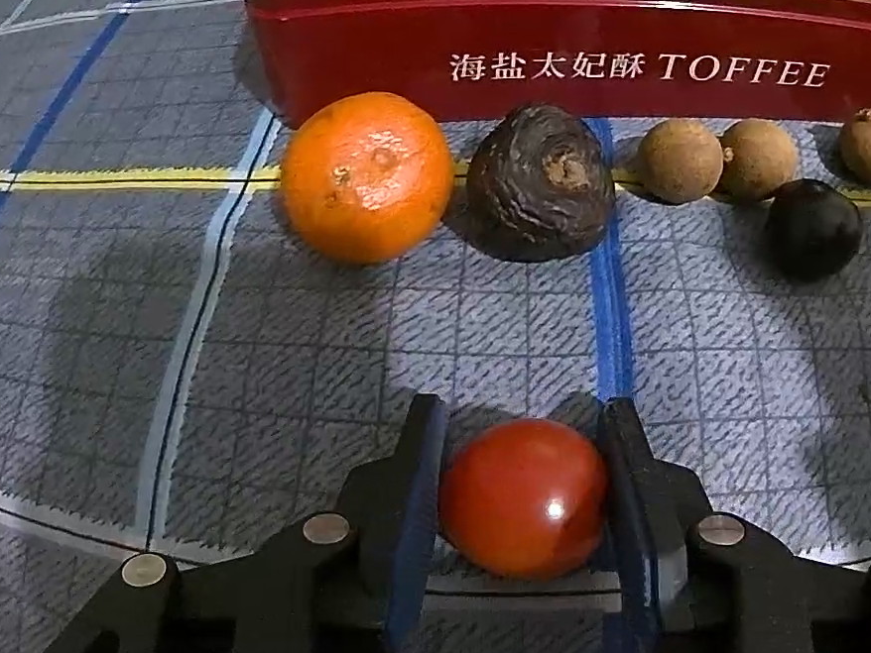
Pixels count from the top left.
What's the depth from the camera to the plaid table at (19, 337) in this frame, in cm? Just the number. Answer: 13.1
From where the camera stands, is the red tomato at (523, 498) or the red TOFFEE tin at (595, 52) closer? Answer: red tomato
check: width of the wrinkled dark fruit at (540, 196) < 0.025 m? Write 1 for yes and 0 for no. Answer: 0
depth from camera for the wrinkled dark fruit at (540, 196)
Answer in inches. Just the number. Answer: 5.5
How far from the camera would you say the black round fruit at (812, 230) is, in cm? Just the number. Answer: 14.4
